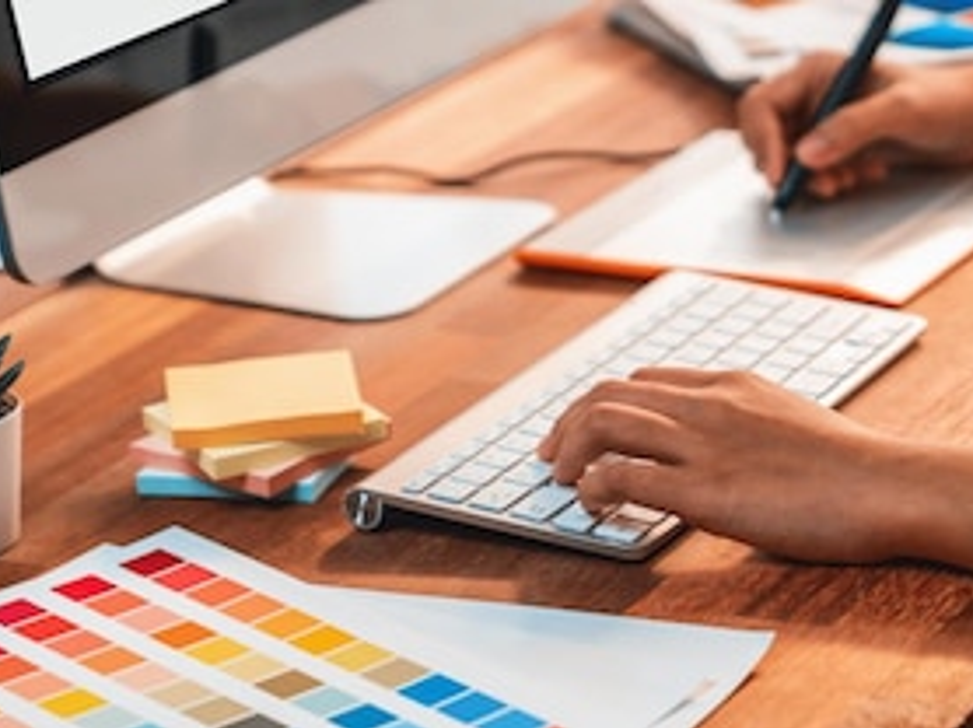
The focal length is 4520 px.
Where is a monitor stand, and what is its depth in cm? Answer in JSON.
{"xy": [323, 246], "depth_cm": 209.1}
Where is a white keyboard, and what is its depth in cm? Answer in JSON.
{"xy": [624, 344], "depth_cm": 192.6}
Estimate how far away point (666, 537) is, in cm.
175.1
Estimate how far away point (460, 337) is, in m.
1.979
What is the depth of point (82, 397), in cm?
193.3
